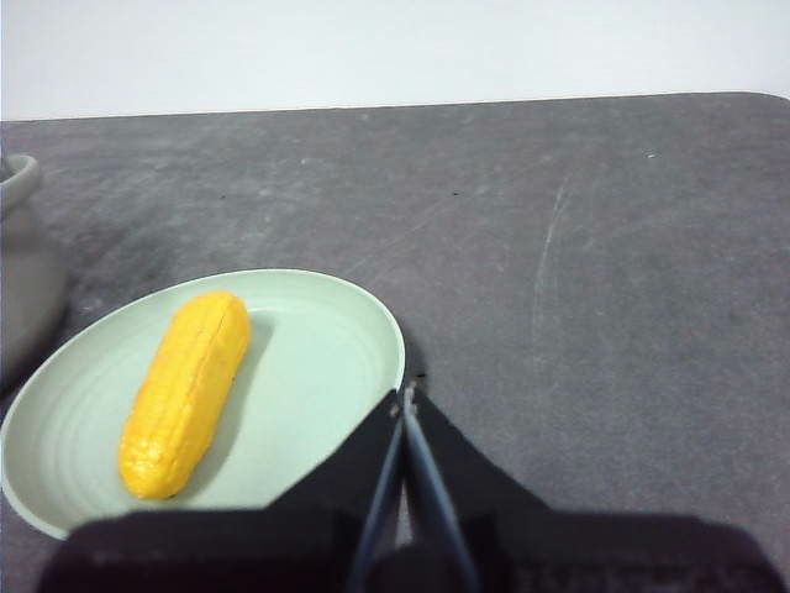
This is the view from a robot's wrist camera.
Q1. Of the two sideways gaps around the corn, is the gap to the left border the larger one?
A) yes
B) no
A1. B) no

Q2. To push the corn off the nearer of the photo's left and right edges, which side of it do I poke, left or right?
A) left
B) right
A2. B) right

